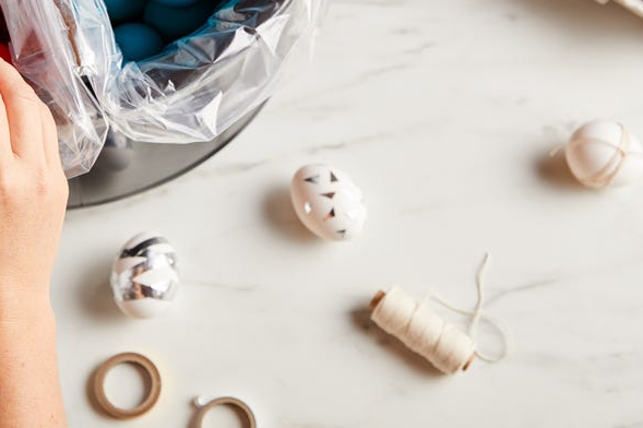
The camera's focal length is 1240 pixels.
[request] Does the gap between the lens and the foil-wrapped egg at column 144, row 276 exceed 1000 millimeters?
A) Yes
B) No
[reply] B
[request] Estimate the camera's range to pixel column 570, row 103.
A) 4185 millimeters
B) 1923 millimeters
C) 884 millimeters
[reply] C
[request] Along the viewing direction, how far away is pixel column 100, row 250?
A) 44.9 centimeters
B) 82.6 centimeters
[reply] B
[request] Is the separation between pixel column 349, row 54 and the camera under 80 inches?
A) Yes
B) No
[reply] A
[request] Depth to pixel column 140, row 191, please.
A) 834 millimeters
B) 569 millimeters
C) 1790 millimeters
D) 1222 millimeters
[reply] A
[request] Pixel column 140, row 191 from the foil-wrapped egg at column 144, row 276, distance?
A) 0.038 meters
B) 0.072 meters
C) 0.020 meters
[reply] B
